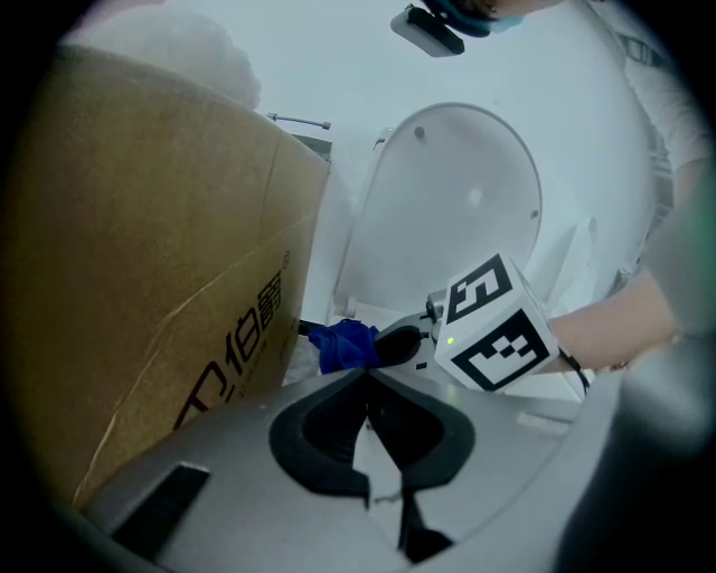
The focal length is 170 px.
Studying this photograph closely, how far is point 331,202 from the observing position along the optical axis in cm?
44.1

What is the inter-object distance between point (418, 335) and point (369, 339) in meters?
0.061

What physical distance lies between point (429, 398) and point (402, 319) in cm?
16.5

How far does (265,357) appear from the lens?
0.279 meters

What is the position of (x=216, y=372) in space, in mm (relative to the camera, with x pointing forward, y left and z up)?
(128, 143, -86)

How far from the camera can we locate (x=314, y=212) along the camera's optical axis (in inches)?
15.91

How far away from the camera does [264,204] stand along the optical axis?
0.159 m

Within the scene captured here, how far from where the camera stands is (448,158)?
0.201 meters

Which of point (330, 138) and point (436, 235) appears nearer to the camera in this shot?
point (436, 235)

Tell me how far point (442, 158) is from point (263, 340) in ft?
1.327

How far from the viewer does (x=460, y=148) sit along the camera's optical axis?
0.631 feet

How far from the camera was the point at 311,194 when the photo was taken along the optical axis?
0.322 meters

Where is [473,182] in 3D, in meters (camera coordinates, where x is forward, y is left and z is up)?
(0.217, -0.183, 0.166)

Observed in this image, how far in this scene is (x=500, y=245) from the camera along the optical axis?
26.5cm

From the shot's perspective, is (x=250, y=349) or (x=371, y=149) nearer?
(x=250, y=349)

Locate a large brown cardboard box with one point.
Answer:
(169, 269)

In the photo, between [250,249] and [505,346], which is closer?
[505,346]

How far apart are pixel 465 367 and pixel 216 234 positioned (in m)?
0.199

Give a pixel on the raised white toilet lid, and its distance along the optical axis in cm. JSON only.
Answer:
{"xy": [460, 213], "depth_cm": 24.1}
